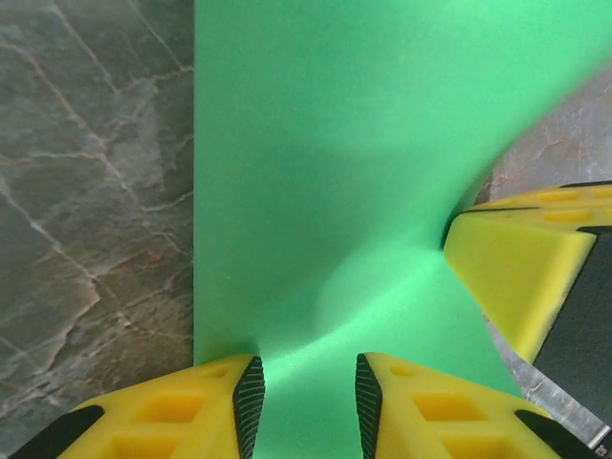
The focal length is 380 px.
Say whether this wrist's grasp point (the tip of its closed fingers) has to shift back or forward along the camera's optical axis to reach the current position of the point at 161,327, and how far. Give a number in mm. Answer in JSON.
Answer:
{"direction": "back", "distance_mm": 17}

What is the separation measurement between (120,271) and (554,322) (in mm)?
95

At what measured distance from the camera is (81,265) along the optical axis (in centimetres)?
6.5

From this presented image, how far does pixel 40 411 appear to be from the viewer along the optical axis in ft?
0.226

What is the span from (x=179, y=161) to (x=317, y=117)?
29 millimetres

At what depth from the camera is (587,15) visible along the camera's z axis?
120mm

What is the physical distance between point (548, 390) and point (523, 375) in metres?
0.046

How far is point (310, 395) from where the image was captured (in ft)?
0.339

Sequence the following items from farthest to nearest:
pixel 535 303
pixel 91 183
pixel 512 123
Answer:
pixel 512 123, pixel 535 303, pixel 91 183

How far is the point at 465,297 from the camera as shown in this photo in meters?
0.133

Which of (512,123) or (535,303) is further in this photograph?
(512,123)

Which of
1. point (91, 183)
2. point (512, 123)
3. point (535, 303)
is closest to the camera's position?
point (91, 183)

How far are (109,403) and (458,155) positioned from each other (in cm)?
10.2

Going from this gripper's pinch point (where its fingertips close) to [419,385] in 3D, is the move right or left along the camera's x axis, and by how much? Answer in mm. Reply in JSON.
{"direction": "right", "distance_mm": 21}

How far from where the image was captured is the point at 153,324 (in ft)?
0.247

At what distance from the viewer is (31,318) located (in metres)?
0.063

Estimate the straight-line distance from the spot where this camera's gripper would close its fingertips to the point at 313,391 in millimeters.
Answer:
14

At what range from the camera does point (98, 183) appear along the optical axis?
62 mm

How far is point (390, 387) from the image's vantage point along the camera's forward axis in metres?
0.070

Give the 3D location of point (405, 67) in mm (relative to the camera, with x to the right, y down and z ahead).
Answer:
(24, -37, 85)

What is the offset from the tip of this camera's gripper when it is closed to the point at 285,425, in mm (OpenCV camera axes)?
(-6, 18, 8)

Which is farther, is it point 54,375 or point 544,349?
point 544,349

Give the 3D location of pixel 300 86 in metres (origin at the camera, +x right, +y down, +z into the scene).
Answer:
(0.000, -0.028, 0.073)

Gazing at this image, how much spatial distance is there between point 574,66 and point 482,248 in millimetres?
77

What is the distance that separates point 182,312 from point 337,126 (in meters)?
0.051

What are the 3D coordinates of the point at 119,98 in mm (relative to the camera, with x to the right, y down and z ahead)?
(-29, -21, 60)

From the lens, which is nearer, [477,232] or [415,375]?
[415,375]
